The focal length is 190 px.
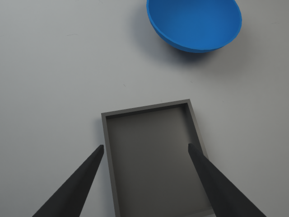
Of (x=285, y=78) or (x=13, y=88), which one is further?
(x=285, y=78)

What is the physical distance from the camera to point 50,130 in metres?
0.224

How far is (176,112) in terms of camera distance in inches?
9.66

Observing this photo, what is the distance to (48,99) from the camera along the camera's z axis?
9.37 inches

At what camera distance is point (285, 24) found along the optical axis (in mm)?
329

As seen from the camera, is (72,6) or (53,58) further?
(72,6)

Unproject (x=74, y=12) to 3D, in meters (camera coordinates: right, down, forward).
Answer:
(-0.110, -0.150, 0.293)

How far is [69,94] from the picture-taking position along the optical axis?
244 millimetres

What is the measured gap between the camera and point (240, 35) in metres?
0.310

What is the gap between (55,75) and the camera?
25.1 centimetres

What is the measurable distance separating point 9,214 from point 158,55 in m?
0.260

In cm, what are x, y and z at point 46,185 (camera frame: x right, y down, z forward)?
(-10.6, 8.3, 20.3)

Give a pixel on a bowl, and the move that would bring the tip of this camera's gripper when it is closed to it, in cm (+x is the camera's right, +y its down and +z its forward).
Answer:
(195, 23), offset (8.2, -16.7, 16.6)

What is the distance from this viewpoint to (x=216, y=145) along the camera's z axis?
238mm

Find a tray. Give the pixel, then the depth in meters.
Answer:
(155, 161), 0.220 meters

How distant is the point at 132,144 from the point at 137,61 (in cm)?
12.0

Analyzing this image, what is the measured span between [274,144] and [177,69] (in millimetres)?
162

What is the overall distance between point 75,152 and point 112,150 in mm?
42

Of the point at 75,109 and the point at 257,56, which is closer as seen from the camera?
the point at 75,109
